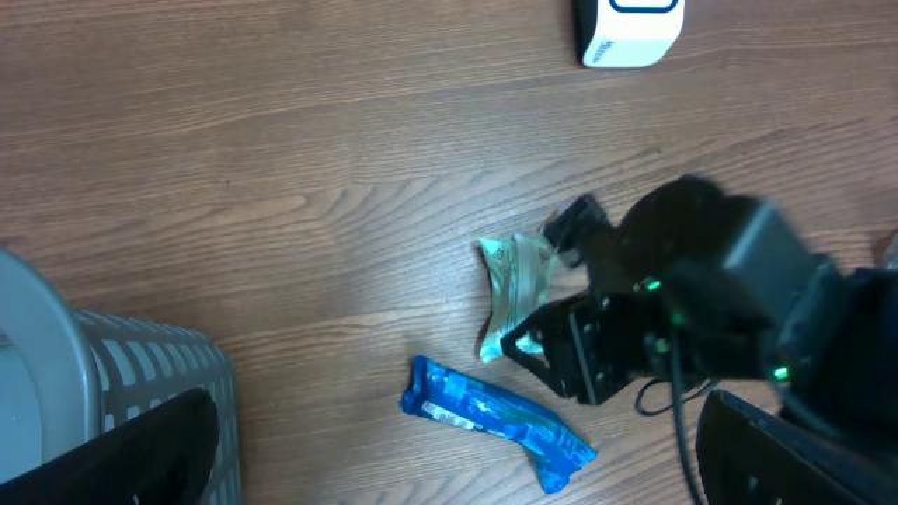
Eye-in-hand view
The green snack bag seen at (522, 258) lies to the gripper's right.
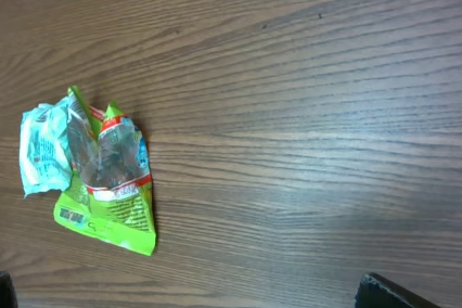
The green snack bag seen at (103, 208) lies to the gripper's left.
